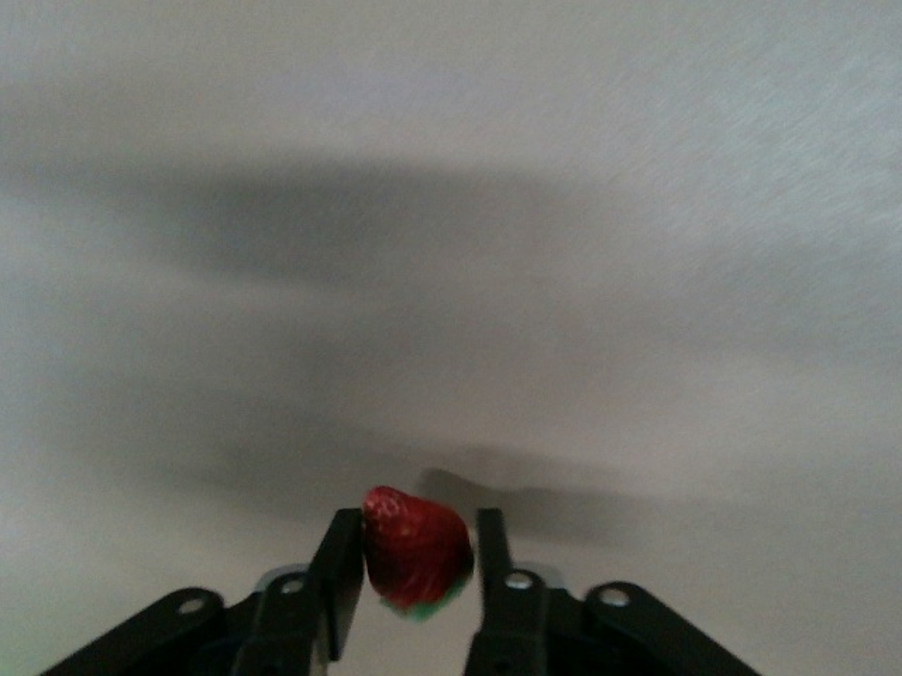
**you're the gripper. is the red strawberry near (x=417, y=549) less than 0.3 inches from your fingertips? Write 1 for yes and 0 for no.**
0

